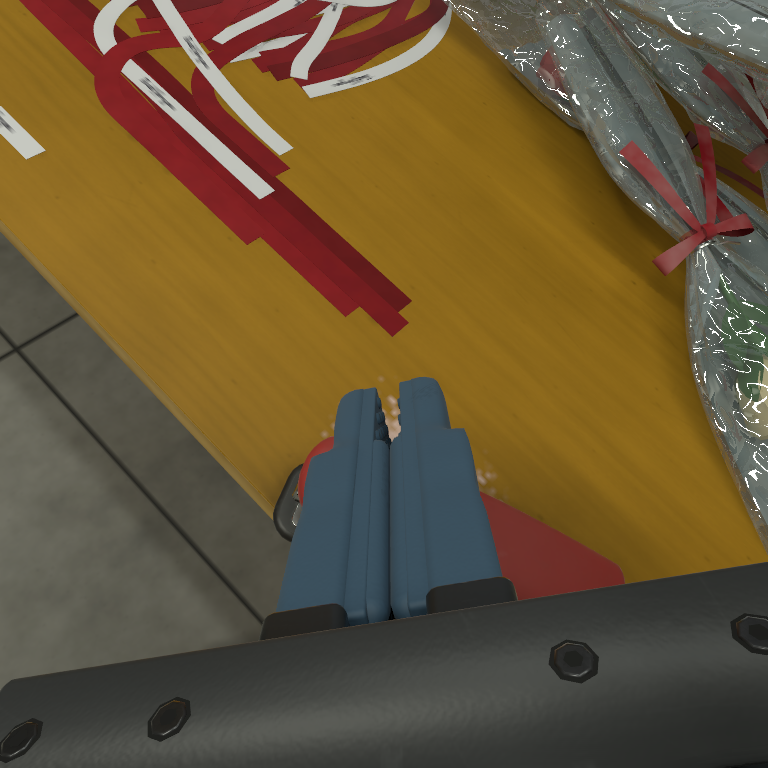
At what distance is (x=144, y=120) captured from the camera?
33.3 centimetres

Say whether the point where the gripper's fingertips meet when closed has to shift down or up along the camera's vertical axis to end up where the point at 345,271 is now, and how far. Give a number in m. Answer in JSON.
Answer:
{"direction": "up", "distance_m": 0.076}

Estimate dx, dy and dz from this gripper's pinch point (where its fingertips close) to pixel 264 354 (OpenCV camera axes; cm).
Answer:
(-6.5, -2.7, 13.0)

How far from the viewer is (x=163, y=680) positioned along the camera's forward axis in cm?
6.5

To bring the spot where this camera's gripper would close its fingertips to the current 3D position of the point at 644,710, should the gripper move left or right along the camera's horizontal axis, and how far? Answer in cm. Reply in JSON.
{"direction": "right", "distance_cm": 1.9}

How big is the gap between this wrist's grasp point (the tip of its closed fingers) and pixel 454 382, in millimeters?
151

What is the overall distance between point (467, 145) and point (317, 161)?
11.0 centimetres

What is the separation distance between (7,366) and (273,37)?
0.88 meters

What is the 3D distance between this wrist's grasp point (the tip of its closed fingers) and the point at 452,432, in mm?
38

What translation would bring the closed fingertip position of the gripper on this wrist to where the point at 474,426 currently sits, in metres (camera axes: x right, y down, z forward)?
(0.043, 0.010, 0.137)

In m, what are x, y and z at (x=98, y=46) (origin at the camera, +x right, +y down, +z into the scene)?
(-0.181, -0.214, 0.352)

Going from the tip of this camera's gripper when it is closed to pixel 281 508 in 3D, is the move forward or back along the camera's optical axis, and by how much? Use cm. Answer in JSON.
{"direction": "forward", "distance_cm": 9.0}

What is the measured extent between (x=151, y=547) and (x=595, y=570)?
2.836ft

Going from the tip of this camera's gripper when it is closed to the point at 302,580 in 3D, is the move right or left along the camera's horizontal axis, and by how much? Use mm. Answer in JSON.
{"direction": "left", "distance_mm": 17}

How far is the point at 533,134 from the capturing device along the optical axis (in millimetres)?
407

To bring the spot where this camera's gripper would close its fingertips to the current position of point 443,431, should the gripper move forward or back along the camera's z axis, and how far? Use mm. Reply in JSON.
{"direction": "back", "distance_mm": 35}

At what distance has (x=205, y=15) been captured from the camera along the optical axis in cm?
38.6

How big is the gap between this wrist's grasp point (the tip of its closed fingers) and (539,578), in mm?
99

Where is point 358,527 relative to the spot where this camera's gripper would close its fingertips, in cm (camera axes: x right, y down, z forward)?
(-0.8, 1.3, -5.6)

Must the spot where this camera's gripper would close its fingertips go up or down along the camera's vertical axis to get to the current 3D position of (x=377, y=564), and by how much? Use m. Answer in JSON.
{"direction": "down", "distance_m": 0.017}
